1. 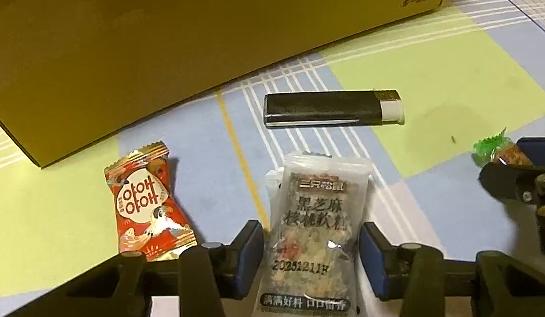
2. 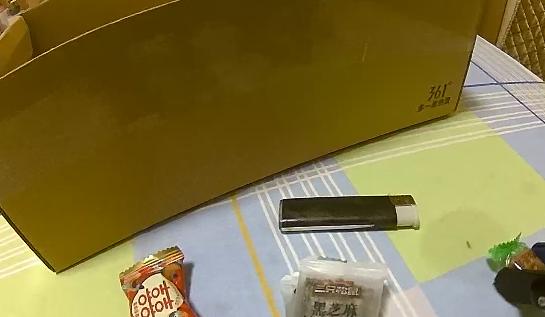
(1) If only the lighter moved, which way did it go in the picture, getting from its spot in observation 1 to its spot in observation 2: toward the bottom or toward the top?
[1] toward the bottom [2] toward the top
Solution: 1
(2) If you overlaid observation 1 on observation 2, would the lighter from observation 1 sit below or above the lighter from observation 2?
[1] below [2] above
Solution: 2
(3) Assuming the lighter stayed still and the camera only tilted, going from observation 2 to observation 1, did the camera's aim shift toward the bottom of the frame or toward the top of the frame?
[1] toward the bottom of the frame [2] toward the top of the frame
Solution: 1
